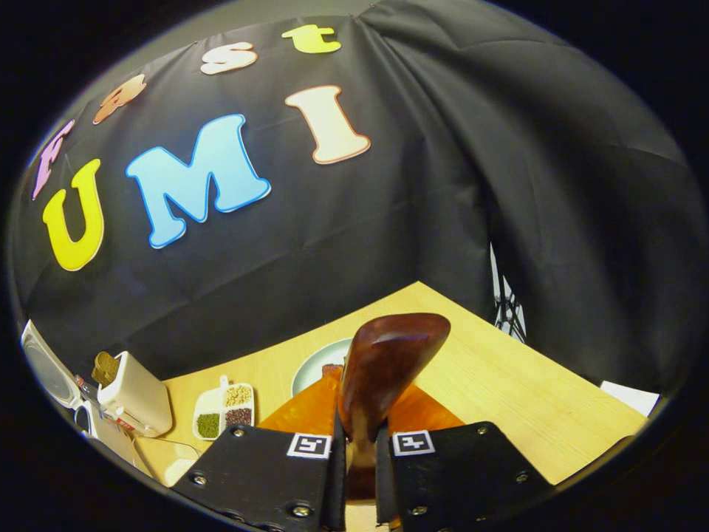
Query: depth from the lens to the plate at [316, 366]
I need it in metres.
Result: Approx. 0.387 metres.
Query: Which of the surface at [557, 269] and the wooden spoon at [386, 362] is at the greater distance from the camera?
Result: The surface at [557, 269].
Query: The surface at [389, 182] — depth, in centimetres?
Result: Approx. 60.9 centimetres.
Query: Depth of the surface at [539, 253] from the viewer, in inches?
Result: Approx. 18.9 inches.
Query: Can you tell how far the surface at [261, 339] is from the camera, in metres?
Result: Approx. 0.591 metres.
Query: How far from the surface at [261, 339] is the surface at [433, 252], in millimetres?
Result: Approx. 569 millimetres.
